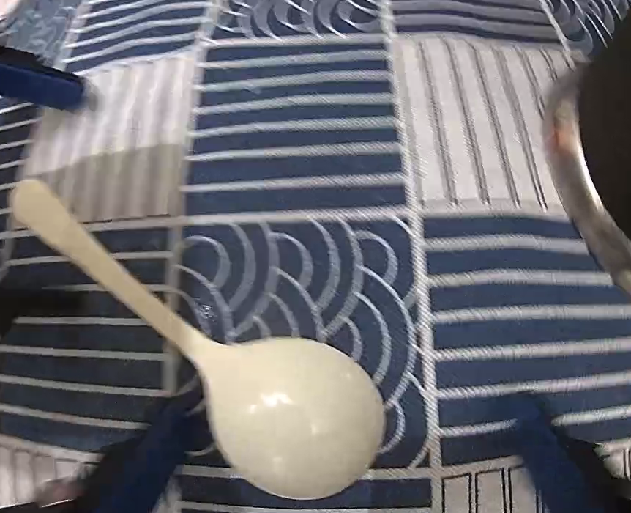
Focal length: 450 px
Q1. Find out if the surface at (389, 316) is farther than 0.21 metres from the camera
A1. No

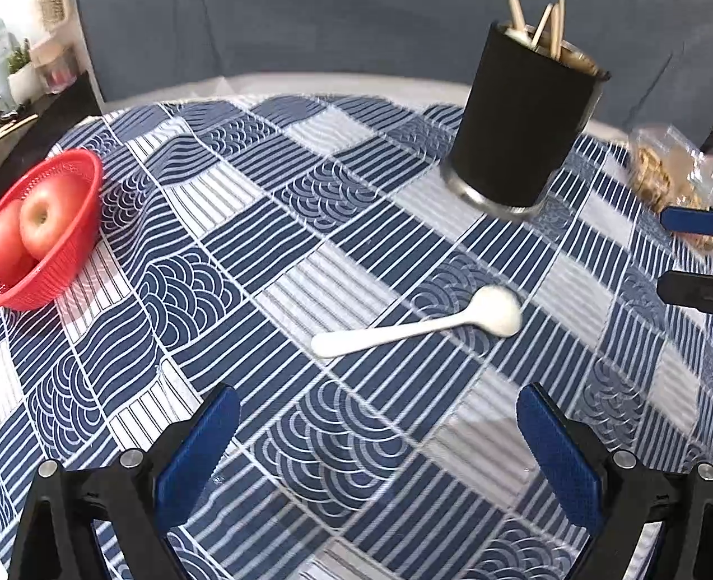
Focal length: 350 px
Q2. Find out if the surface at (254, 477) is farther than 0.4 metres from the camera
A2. No

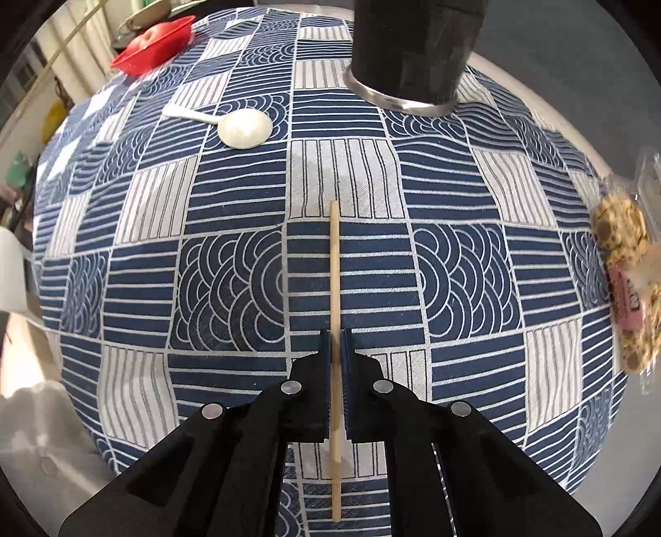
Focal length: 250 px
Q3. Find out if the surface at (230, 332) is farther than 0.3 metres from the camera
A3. No

